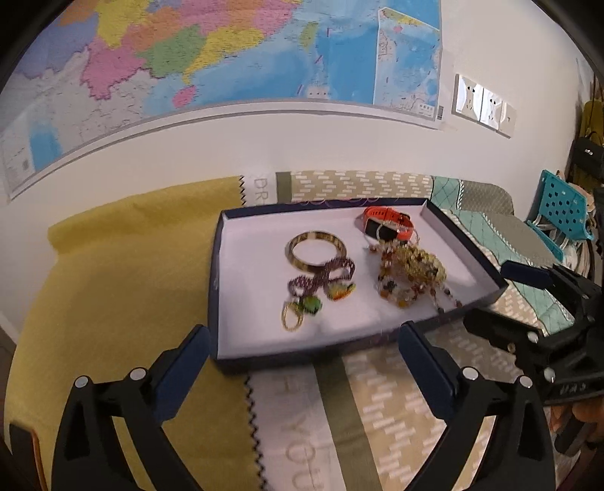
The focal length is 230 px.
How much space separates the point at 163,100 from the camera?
22.1 centimetres

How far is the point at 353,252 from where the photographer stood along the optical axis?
0.835 ft

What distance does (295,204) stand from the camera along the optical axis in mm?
279

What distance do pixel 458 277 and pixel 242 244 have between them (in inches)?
10.16

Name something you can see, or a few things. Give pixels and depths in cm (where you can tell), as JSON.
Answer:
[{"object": "navy tray", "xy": [212, 279], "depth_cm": 18.3}, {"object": "map", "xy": [227, 56]}, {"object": "tortoiseshell bangle", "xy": [317, 235]}, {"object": "purple bead bracelet", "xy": [320, 276]}, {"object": "orange watch", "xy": [388, 222], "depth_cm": 25.8}, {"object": "teal crate", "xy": [558, 208]}]

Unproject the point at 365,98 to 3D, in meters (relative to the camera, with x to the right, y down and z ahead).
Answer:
(0.097, -0.249, 0.282)

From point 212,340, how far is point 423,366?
12.8cm

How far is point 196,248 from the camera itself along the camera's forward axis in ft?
0.86

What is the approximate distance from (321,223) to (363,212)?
0.205 feet

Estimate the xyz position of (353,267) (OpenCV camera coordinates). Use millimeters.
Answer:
(50, 7, 226)

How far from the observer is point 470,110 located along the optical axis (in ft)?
0.98

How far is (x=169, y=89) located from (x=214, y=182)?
6.47 inches

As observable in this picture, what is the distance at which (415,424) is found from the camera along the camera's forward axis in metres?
0.12

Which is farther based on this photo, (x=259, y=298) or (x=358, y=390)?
(x=259, y=298)

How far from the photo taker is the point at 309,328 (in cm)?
18.5

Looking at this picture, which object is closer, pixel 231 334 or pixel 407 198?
pixel 231 334

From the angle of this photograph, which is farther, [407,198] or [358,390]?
[407,198]

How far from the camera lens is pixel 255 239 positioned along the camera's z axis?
0.26 m
